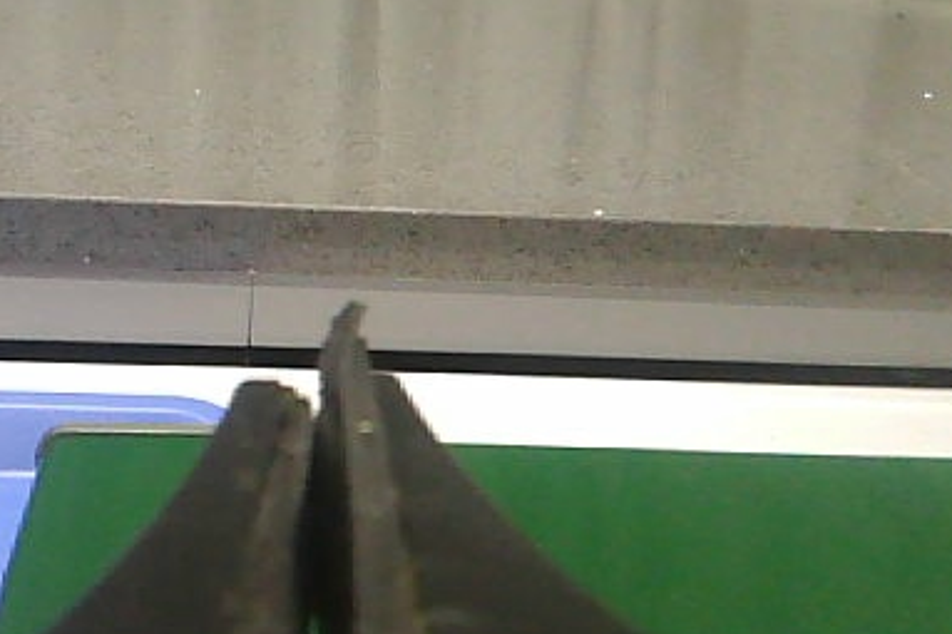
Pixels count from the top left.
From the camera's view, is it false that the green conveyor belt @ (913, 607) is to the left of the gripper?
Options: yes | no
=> yes
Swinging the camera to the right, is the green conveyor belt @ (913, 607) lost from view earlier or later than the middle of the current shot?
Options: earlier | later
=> later
